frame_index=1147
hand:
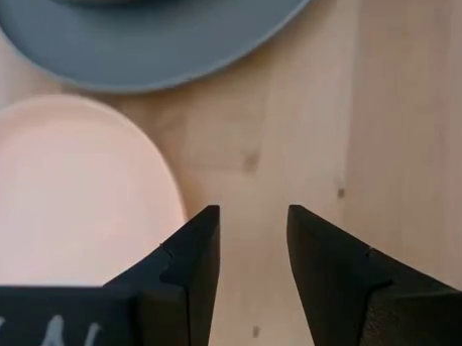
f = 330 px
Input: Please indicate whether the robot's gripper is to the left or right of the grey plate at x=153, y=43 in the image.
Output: right
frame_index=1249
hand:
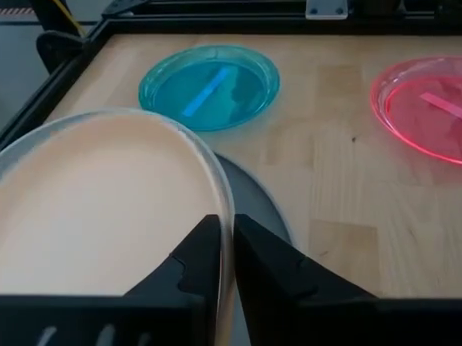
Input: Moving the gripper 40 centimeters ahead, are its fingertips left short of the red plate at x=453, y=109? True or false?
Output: false
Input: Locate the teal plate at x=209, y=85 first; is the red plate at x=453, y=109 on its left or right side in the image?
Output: right
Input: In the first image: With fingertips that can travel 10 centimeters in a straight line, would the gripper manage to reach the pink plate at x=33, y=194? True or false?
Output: false
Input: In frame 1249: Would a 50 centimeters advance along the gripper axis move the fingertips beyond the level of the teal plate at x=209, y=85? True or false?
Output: true
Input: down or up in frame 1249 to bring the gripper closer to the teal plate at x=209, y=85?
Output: up
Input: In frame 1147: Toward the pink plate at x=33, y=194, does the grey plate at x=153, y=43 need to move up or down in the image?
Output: down
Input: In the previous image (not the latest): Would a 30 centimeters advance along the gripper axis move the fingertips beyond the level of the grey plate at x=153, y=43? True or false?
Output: true
